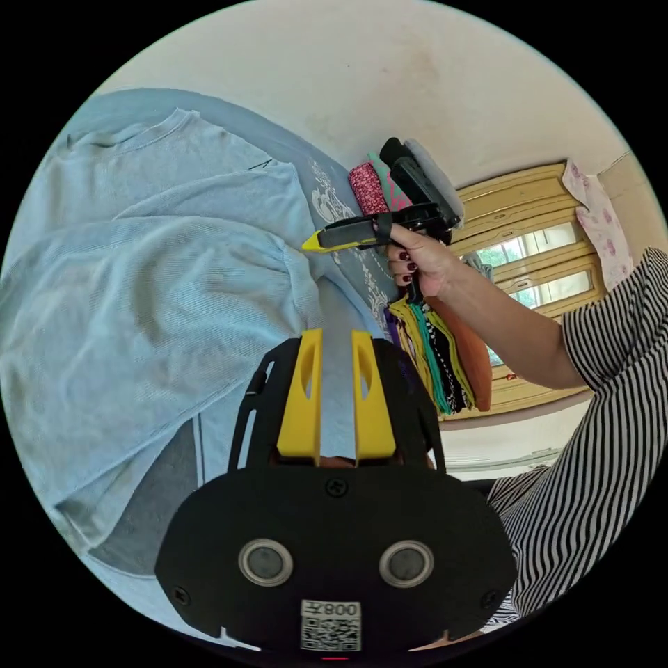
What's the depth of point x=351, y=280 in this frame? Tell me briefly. In this image, the depth of point x=351, y=280 is roughly 434 mm.
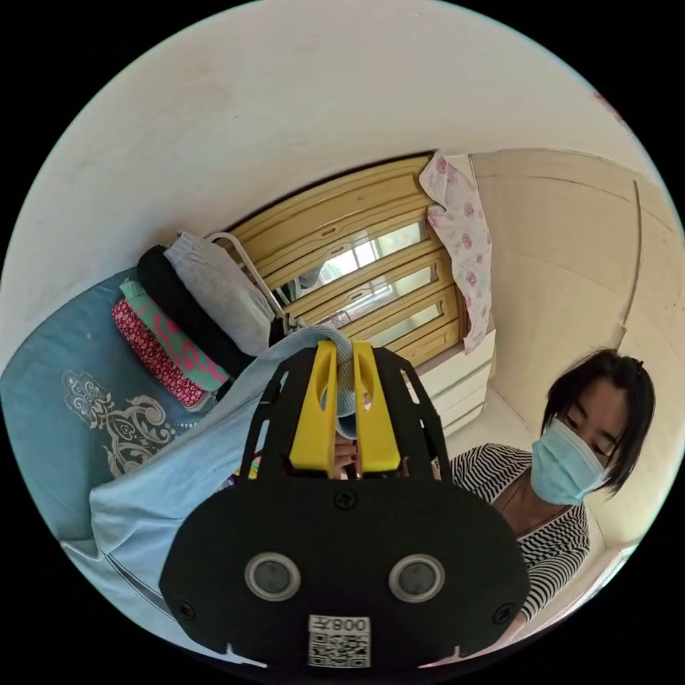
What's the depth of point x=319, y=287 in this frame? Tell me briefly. In this image, the depth of point x=319, y=287 is roughly 1414 mm.
